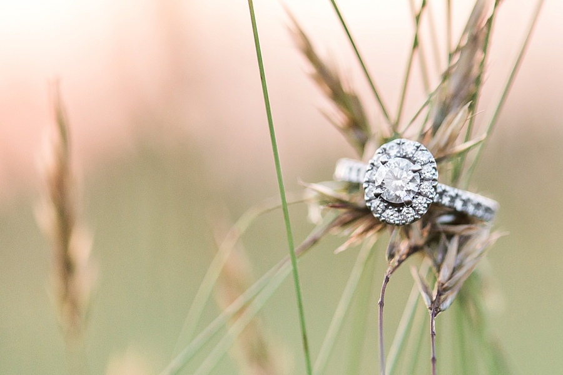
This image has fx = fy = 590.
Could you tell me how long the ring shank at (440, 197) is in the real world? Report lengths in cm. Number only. 2.1
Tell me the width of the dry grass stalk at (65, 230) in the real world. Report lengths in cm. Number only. 0.6
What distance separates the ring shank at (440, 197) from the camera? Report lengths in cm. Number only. 7.1
